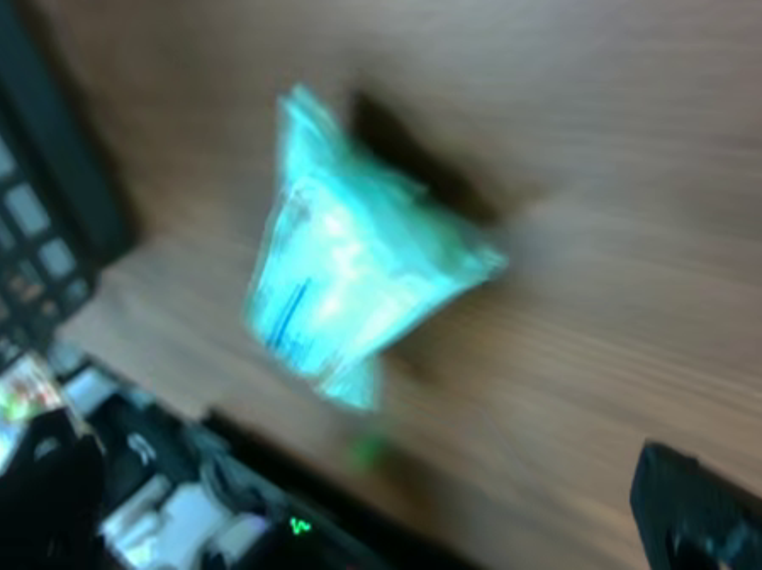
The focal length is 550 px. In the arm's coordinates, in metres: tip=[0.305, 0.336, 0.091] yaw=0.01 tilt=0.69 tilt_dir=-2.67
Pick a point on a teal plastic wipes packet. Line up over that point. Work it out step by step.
Teal plastic wipes packet: at (370, 255)
Spot straight below the gripper: (582, 193)
Gap right in the picture ≈ -0.048 m
Gap up in the picture ≈ -0.024 m
Picture right, in the arm's axes = (cos(yaw), sin(yaw)) = (cos(0.01), sin(0.01)) = (1.000, 0.010)
Picture up, in the arm's axes = (-sin(yaw), cos(yaw)) = (-0.010, 1.000)
Move = gap right * picture right + gap up * picture up = -0.048 * (1.000, 0.010) + (-0.024) * (-0.010, 1.000) = (-0.048, -0.024) m
New position = tip + move = (0.305, 0.336) + (-0.048, -0.024) = (0.257, 0.312) m
Length of the move = sqrt((-0.048)^2 + (-0.024)^2) = 0.054 m
Lined up before the move (within 0.02 m)? 0.054 >= 0.02, so no
